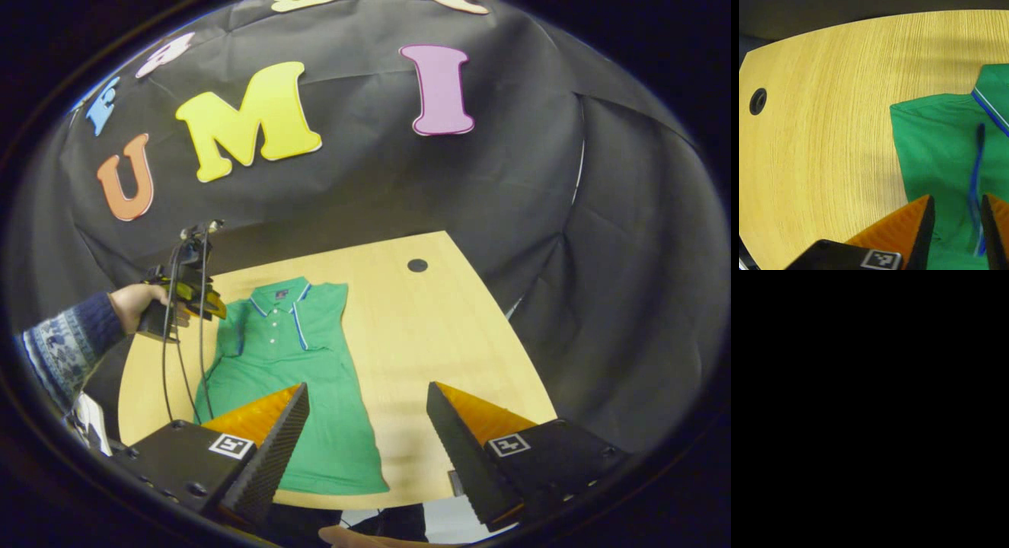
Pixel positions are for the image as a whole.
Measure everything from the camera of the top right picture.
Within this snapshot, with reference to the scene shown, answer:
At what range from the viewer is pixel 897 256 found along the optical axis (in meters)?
0.073

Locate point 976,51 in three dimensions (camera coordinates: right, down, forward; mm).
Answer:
(124, -123, 227)

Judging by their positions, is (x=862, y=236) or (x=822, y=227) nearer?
(x=862, y=236)

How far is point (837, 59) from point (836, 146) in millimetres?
152

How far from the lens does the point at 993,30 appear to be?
218mm

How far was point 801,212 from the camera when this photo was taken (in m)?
0.325

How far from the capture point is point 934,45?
0.251 meters

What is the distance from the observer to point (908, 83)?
264 mm

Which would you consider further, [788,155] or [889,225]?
[788,155]

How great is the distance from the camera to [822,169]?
0.314 metres

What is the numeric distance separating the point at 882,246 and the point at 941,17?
306mm

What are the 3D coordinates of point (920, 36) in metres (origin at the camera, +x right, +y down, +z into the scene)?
(0.055, -0.155, 0.261)

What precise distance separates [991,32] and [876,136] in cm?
22.3

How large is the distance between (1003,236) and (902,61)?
0.258m

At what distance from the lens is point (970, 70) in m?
0.230

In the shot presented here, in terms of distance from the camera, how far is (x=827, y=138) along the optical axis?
0.314 meters

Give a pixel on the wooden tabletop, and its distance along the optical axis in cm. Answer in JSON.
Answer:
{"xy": [819, 137], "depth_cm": 32.1}

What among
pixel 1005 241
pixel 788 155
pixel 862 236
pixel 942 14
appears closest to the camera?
pixel 1005 241
